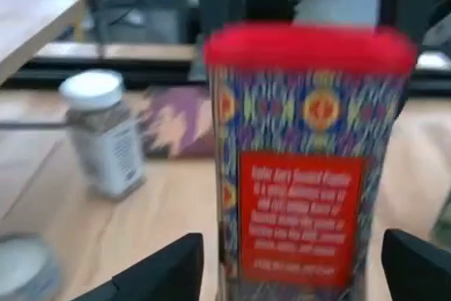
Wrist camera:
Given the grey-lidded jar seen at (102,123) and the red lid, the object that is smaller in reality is the red lid.
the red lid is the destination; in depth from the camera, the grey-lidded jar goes closer
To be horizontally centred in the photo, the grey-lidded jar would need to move right.
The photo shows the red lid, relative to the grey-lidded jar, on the right.
